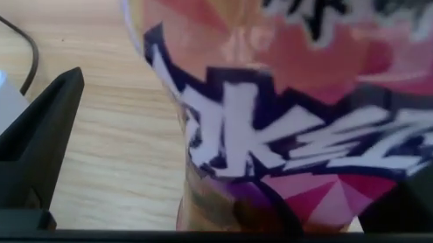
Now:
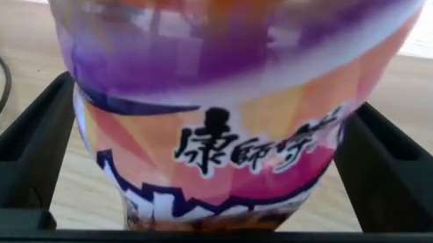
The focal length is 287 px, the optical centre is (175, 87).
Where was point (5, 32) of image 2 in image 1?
[26, 10]
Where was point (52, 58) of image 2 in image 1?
[75, 26]
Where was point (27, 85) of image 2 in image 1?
[54, 54]
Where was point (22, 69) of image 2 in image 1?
[47, 41]
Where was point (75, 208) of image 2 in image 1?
[118, 159]
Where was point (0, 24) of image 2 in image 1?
[20, 2]
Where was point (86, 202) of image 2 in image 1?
[127, 152]
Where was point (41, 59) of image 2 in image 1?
[64, 29]
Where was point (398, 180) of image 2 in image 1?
on the gripper
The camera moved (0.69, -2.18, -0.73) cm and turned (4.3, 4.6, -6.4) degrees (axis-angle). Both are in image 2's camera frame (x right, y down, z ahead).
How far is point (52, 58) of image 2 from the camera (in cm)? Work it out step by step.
Match in image 1: (75, 26)
Lens distortion: small
With the camera's turn undone = (75, 26) rotated by (-4.3, -4.6, 6.4) degrees = (57, 34)
Shift in y = 34 - 58 = -24 px
Pixels from centre = 34 - 87 = -53 px
Depth = (focal length * move down - pixels from centre * move ahead) / shift = (287 * (-2.18) - (-53) * (-0.73)) / (-24) = (-625.66 - 38.69) / (-24) = -664.35 / (-24) = 27.7 cm
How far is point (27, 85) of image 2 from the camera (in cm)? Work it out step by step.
Match in image 1: (54, 54)
Lens distortion: small
With the camera's turn undone = (54, 54) rotated by (-4.3, -4.6, 6.4) degrees = (30, 60)
Shift in y = 60 - 85 = -25 px
Pixels from centre = 60 - 87 = -27 px
Depth = (focal length * move down - pixels from centre * move ahead) / shift = (287 * (-2.18) - (-27) * (-0.73)) / (-25) = (-625.66 - 19.71) / (-25) = -645.37 / (-25) = 25.8 cm
